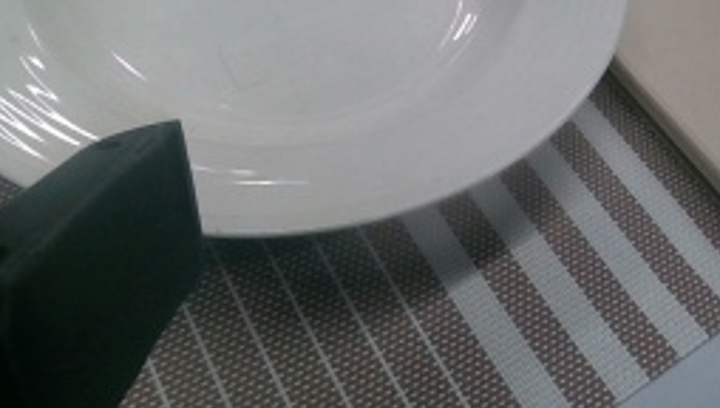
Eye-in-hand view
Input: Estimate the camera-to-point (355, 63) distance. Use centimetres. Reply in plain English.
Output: It's 20.1 centimeters away.
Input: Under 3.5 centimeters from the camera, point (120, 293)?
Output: No
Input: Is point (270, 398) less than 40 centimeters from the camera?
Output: Yes
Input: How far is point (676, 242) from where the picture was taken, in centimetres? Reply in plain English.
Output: 17.4 centimeters or so.
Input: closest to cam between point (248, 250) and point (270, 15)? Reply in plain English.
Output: Should be point (248, 250).
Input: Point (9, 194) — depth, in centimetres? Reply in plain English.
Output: I'd estimate 18.6 centimeters.
